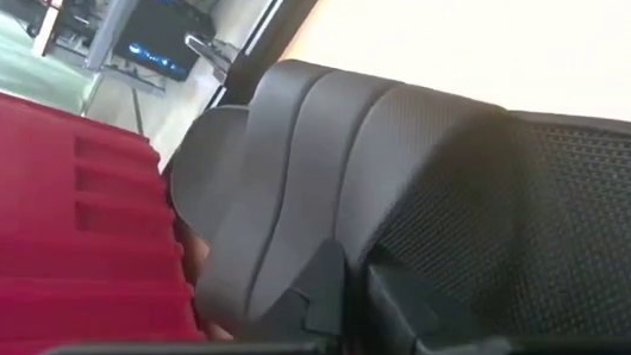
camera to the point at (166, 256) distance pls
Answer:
approx. 0.250 meters
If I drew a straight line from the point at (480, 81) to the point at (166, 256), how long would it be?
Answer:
approx. 0.208 meters
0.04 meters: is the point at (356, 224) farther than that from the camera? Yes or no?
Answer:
yes
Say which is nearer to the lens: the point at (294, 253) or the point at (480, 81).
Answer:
the point at (294, 253)
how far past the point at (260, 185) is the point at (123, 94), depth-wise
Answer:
approx. 3.186 meters
